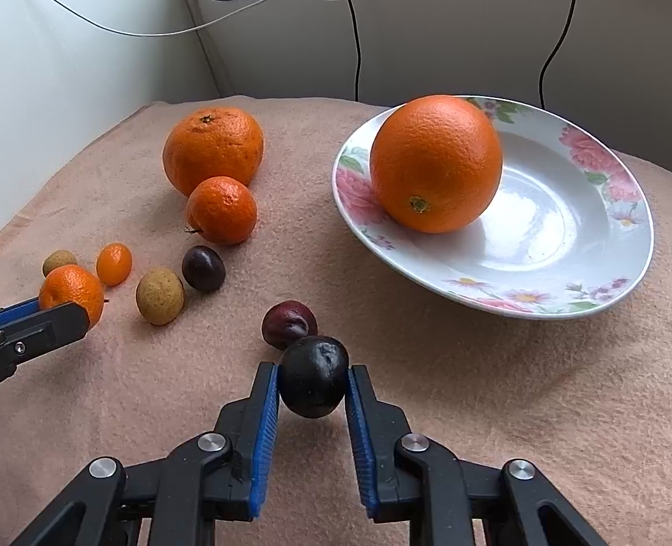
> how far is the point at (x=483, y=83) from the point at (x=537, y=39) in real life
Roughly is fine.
9cm
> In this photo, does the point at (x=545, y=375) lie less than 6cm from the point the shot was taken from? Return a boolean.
false
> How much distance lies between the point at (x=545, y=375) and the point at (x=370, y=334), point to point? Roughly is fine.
8cm
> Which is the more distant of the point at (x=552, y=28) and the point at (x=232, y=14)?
the point at (x=232, y=14)
